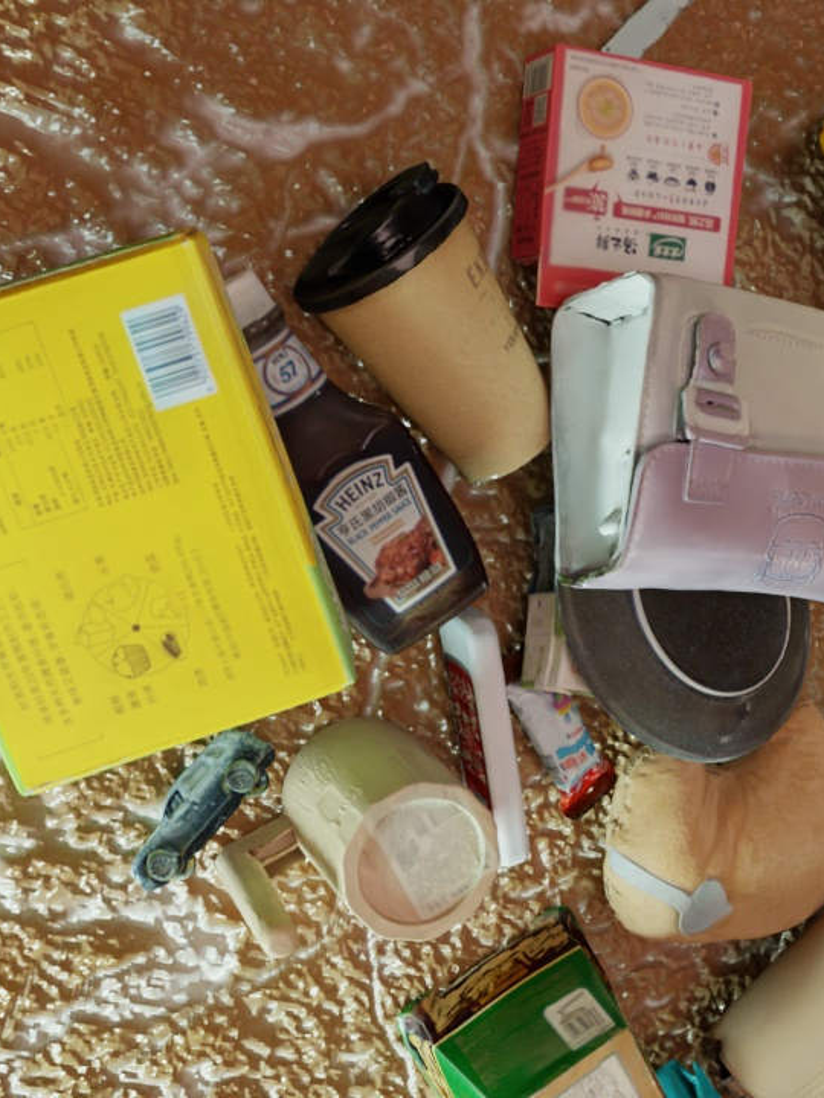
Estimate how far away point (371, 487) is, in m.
0.66
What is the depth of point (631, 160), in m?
0.70
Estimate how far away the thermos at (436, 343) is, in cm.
67.1
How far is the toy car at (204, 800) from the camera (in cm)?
68.4
